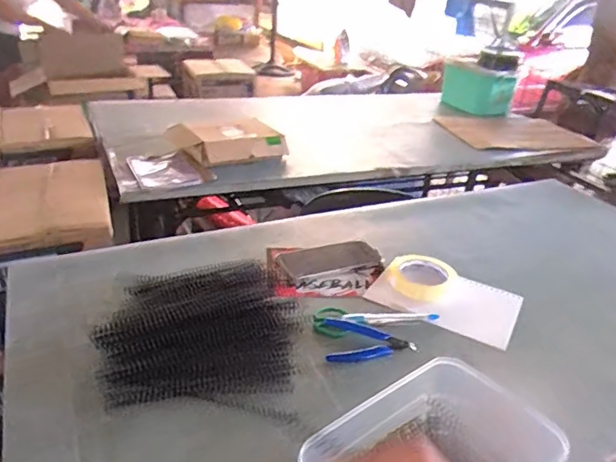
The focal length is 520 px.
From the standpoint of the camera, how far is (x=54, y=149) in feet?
6.071

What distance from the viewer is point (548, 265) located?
1.029 metres

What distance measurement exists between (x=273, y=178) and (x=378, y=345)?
99.5 centimetres

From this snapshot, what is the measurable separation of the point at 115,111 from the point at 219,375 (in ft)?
6.886

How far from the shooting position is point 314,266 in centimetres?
85.6

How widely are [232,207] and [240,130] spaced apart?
0.271m

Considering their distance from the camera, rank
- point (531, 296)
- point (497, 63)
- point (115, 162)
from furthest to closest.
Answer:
point (497, 63) → point (115, 162) → point (531, 296)

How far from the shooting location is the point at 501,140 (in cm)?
233.8

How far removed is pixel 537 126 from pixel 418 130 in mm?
574

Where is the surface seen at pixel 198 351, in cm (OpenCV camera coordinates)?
(-13.7, 15.0, 64.5)

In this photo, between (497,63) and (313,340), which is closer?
(313,340)

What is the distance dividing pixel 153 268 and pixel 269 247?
200 mm

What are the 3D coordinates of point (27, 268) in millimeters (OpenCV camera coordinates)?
(-457, 61, 843)

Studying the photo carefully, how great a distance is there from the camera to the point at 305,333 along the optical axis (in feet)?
2.317

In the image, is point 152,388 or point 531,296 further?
point 531,296

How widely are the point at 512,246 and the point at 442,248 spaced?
0.511 feet

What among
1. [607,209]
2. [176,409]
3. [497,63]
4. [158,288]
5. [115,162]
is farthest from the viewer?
[497,63]

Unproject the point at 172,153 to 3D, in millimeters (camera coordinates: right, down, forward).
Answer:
(-424, -243, 1614)

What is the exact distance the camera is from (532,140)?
226.8 cm

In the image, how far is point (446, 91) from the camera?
8.707 feet

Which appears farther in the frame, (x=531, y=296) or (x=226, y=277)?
(x=531, y=296)

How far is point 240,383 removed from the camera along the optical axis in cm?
61.8

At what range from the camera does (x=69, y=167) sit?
159.8cm
